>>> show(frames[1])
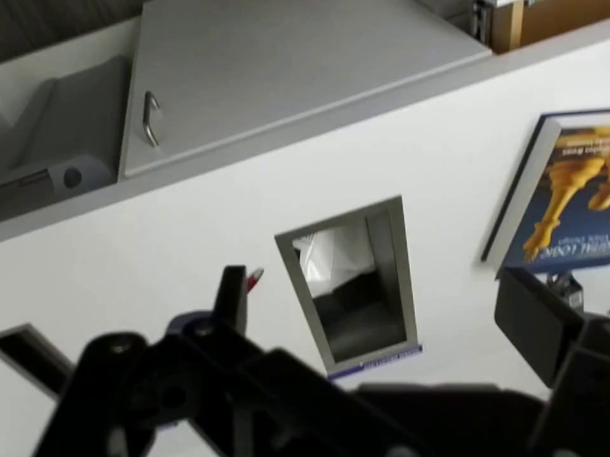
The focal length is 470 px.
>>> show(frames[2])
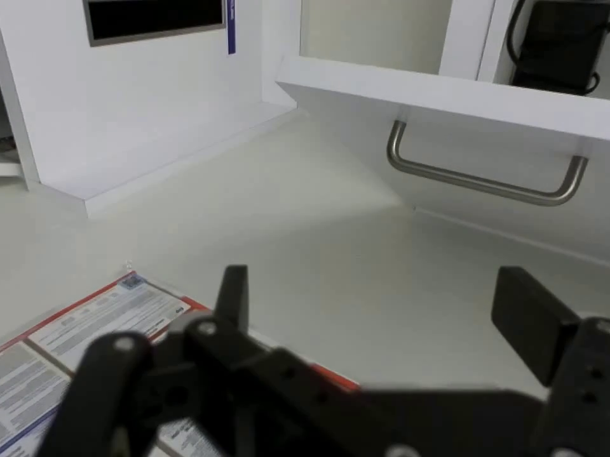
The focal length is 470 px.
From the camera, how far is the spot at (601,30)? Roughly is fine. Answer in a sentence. The depth is 26 in.
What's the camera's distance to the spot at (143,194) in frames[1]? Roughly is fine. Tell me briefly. Depth: 20 in.
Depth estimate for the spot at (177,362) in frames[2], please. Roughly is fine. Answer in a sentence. The camera is 4 in from the spot at (177,362) in frames[2].
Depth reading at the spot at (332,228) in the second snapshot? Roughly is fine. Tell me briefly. Somewhere near 26 in.
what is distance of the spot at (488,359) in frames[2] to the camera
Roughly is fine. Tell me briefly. Around 18 in.
